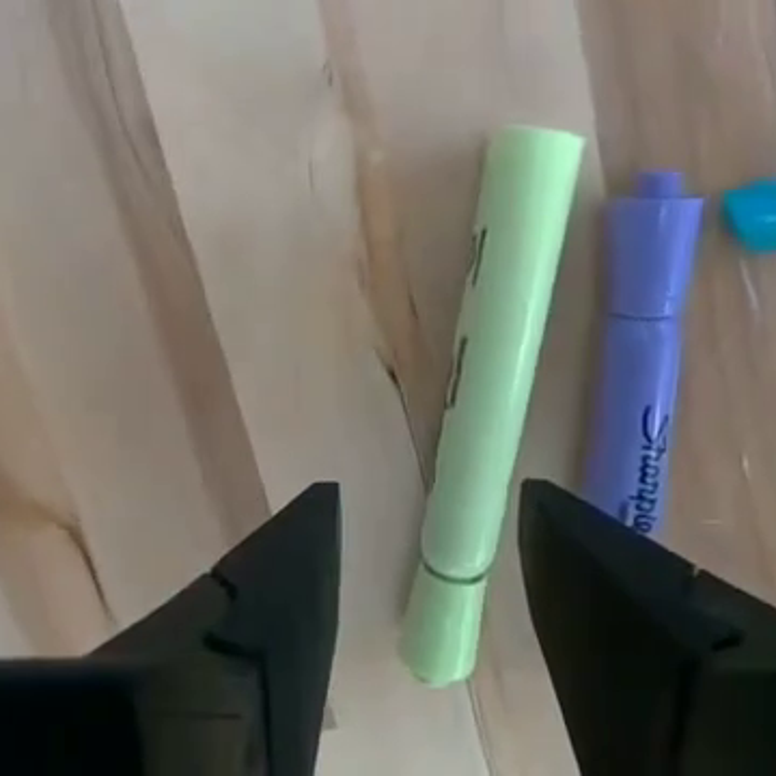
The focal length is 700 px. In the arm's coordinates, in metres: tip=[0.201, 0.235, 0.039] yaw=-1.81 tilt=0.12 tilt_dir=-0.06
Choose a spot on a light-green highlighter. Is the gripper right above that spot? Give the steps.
Light-green highlighter: at (483, 399)
Spot straight below the gripper: (418, 418)
Gap right in the picture ≈ 0.013 m
Gap up in the picture ≈ 0.007 m
Picture right, in the arm's axes = (cos(yaw), sin(yaw)) = (cos(-1.81), sin(-1.81)) = (-0.237, -0.972)
Picture up, in the arm's axes = (-sin(yaw), cos(yaw)) = (0.972, -0.237)
Move = gap right × picture right + gap up × picture up = 0.013 × (-0.237, -0.972) + 0.007 × (0.972, -0.237) = (0.004, -0.014) m
New position = tip + move = (0.201, 0.235) + (0.004, -0.014) = (0.205, 0.221) m
Length of the move = √(0.004² + (-0.014)²) = 0.015 m
Lined up (within 0.02 m)? 0.015 < 0.02, so yes
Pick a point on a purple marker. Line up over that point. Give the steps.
Purple marker: at (636, 354)
Spot straight below the gripper: (418, 418)
Gap right in the picture ≈ 0.043 m
Gap up in the picture ≈ 0.017 m
Picture right, in the arm's axes = (cos(yaw), sin(yaw)) = (cos(-1.81), sin(-1.81)) = (-0.237, -0.972)
Picture up, in the arm's axes = (-sin(yaw), cos(yaw)) = (0.972, -0.237)
Move = gap right × picture right + gap up × picture up = 0.043 × (-0.237, -0.972) + 0.017 × (0.972, -0.237) = (0.006, -0.046) m
New position = tip + move = (0.201, 0.235) + (0.006, -0.046) = (0.207, 0.189) m
Length of the move = √(0.006² + (-0.046)²) = 0.046 m
Lined up before the move (within 0.02 m)? 0.046 ≥ 0.02, so no
